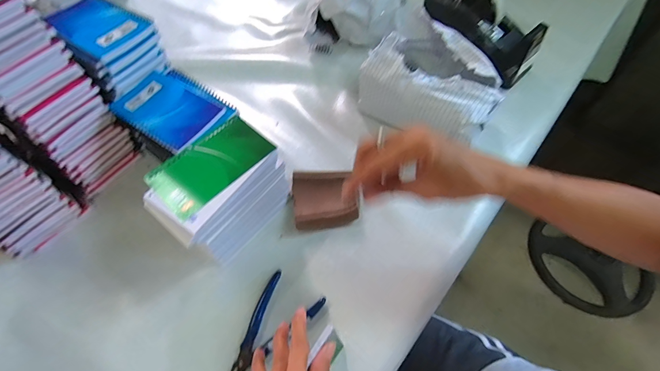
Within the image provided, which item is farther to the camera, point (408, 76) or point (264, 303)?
point (408, 76)

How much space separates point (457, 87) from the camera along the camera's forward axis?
0.436 metres

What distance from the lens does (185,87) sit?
42.6cm

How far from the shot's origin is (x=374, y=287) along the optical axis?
399 millimetres

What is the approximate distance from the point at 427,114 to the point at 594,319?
3.974 feet

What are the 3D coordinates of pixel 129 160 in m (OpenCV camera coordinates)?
(-0.305, -0.038, 0.492)

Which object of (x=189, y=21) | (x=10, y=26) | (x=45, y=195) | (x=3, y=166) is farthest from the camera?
(x=189, y=21)

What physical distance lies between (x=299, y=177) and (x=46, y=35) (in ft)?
1.045

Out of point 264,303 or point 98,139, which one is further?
point 98,139

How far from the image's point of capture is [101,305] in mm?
392

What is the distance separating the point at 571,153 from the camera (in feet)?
3.732

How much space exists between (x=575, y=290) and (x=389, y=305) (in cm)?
115.7

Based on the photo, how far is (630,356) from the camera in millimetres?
1095

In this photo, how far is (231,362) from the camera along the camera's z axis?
35.7 centimetres

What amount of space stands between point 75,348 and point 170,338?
10.5cm

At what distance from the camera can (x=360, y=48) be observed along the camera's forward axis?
61.9cm

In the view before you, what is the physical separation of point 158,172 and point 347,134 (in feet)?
0.935

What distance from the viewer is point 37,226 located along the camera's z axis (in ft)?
1.382

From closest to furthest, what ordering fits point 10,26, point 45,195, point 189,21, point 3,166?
point 10,26 → point 3,166 → point 45,195 → point 189,21

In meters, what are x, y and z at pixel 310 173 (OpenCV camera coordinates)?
(-0.028, -0.018, 0.463)

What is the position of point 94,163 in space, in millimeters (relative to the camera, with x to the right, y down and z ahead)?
(-328, -30, 449)

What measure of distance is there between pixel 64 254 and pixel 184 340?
0.213 meters

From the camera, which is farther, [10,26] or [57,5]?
[57,5]
